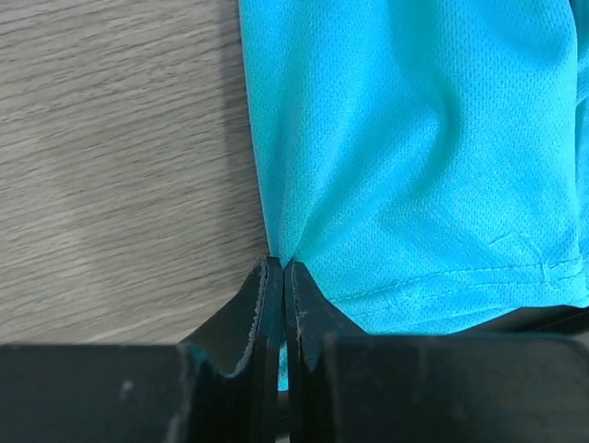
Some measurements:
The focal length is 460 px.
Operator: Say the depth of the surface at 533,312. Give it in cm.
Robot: about 21.5 centimeters
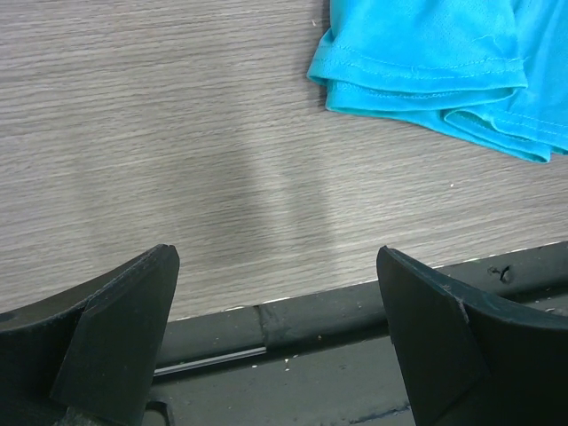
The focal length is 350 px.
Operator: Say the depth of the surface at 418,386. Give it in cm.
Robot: about 10.7 centimeters
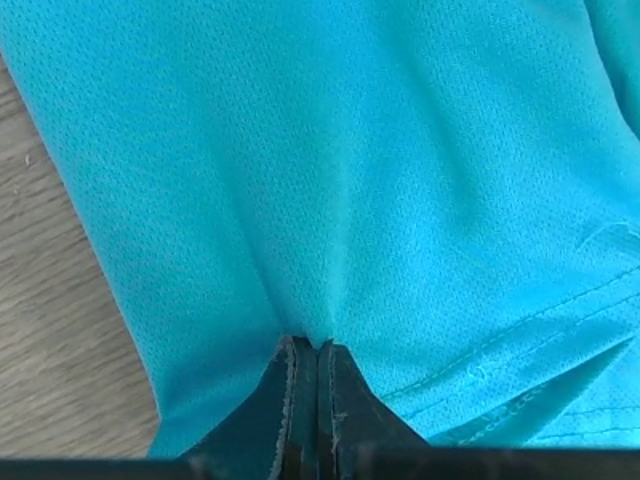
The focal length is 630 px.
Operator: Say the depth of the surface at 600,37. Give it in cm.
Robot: about 15.9 centimeters
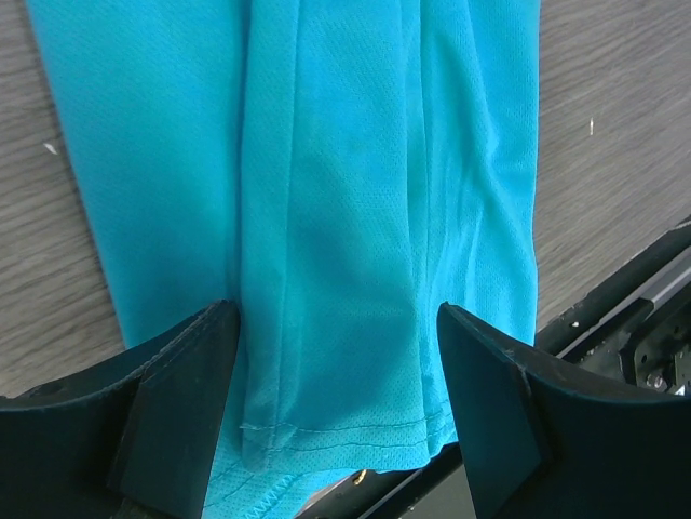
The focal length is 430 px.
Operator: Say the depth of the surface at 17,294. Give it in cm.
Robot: about 12.5 centimeters
